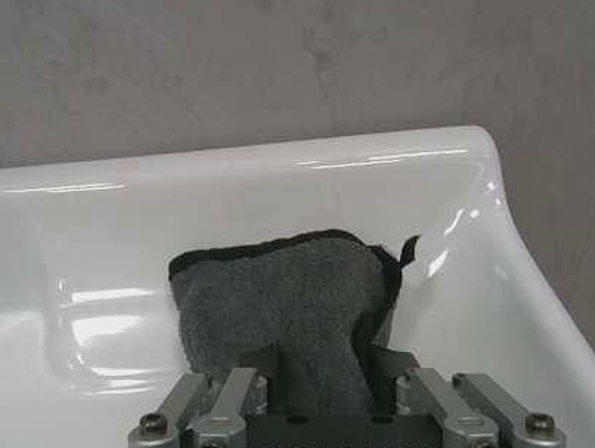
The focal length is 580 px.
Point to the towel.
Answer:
(284, 303)

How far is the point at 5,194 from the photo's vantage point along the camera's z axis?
0.866 feet

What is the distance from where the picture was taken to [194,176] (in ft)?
0.870

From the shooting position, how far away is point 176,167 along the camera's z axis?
26.5cm

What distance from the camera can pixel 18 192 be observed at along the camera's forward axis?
26.4 cm
